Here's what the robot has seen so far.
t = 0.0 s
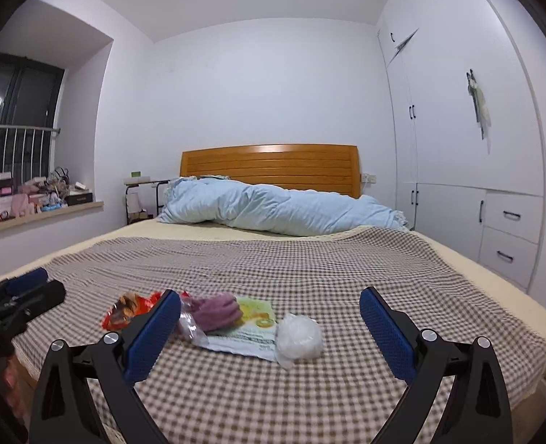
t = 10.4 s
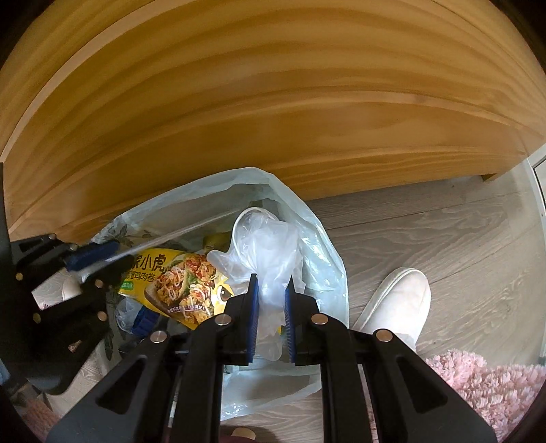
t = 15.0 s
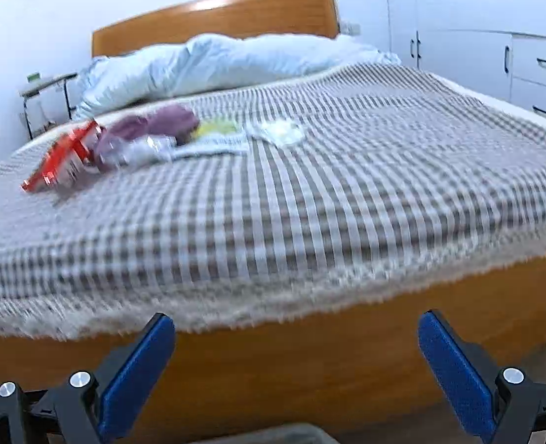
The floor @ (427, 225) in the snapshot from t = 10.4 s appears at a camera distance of 344mm.
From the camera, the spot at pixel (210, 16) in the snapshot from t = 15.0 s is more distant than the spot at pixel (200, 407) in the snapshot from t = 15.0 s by 1444mm.
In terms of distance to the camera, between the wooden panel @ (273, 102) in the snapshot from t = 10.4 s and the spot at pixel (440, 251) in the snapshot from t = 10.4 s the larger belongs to the spot at pixel (440, 251) in the snapshot from t = 10.4 s.
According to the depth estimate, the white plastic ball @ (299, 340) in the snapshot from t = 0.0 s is 284mm from the camera.
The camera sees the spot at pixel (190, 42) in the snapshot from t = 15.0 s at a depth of 995mm.
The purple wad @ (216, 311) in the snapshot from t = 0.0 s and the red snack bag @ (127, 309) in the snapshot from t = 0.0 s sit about 163mm from each other.
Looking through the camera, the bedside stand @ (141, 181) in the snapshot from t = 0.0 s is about 1910mm away.
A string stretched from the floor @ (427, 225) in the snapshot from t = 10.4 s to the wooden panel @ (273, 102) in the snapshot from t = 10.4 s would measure 397mm.
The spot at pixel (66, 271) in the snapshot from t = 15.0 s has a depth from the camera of 192mm.
